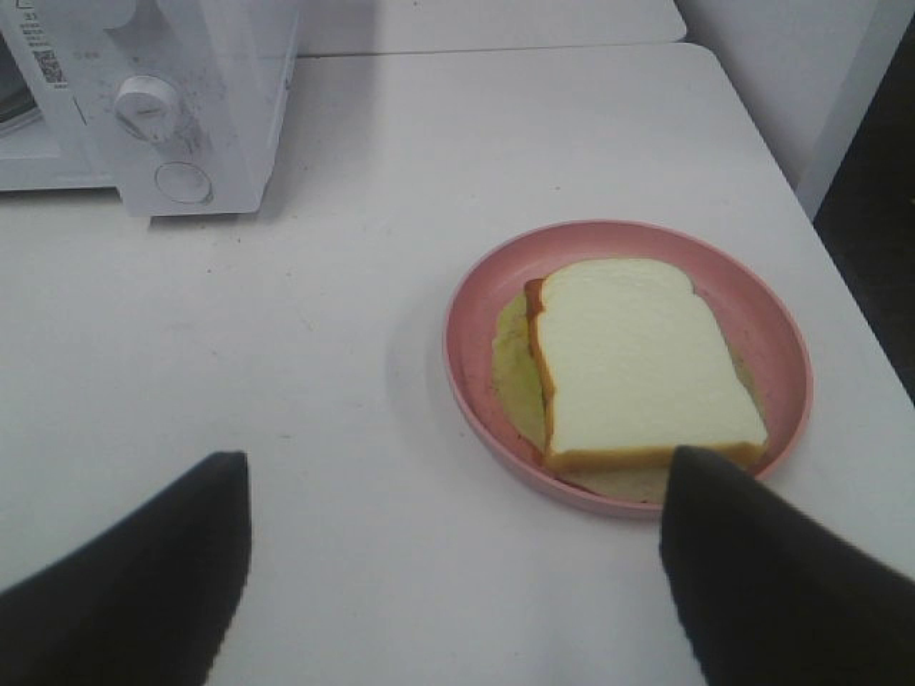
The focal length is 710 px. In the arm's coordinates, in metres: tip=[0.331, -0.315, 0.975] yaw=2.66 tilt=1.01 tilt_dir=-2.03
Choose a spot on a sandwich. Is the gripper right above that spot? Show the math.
Sandwich: at (644, 365)
Spot straight below the gripper: below the picture
Gap right in the picture ≈ 0.100 m
Gap up in the picture ≈ 0.158 m
Picture right, in the arm's axes = (cos(yaw), sin(yaw)) = (cos(2.66), sin(2.66)) = (-0.886, 0.463)
Picture up, in the arm's axes = (-sin(yaw), cos(yaw)) = (-0.463, -0.886)
Move = gap right × picture right + gap up × picture up = 0.100 × (-0.886, 0.463) + 0.158 × (-0.463, -0.886) = (-0.162, -0.094) m
Goal = tip + move = (0.331, -0.315) + (-0.162, -0.094) = (0.169, -0.409) m
Distance to move = √((-0.162)² + (-0.094)²) = 0.187 m
Lined up (within 0.02 m)? 0.187 ≥ 0.02, so no
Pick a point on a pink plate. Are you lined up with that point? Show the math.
Pink plate: at (479, 306)
Spot straight below the gripper: below the picture
Gap right in the picture ≈ 0.016 m
Gap up in the picture ≈ 0.228 m
Picture right, in the arm's axes = (cos(yaw), sin(yaw)) = (cos(2.66), sin(2.66)) = (-0.886, 0.463)
Picture up, in the arm's axes = (-sin(yaw), cos(yaw)) = (-0.463, -0.886)
Move = gap right × picture right + gap up × picture up = 0.016 × (-0.886, 0.463) + 0.228 × (-0.463, -0.886) = (-0.120, -0.195) m
Goal = tip + move = (0.331, -0.315) + (-0.120, -0.195) = (0.211, -0.510) m
Distance to move = √((-0.120)² + (-0.195)²) = 0.229 m
Lined up (within 0.02 m)? 0.229 ≥ 0.02, so no
